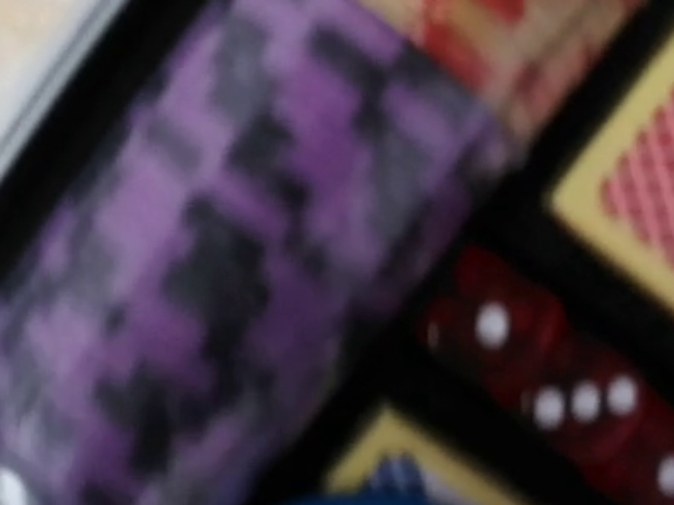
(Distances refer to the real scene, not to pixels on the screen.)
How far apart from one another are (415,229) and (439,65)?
0.68 inches

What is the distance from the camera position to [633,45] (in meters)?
0.104

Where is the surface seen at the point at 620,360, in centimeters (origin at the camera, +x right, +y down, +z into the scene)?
(3.6, 1.4, 10.7)

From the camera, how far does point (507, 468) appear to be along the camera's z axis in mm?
108

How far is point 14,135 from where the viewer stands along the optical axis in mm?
97

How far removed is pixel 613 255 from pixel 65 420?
66 mm

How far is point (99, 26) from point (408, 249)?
0.043m

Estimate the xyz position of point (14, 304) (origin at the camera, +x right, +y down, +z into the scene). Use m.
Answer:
(-0.035, 0.005, 0.092)

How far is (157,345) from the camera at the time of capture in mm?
86

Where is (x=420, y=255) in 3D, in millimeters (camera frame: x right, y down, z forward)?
(9, 0, 93)

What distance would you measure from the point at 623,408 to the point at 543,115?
0.040 meters

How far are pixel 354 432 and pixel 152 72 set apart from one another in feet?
0.163

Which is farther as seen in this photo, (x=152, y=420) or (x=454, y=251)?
(x=454, y=251)

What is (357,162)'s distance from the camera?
8.5cm

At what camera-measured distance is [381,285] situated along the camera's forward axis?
92 mm

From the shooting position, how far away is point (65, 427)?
87 mm

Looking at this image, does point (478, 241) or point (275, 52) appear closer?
point (275, 52)

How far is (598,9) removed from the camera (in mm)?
90

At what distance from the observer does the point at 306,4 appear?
0.086 metres

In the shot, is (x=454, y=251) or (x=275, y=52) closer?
(x=275, y=52)

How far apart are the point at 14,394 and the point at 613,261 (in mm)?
72
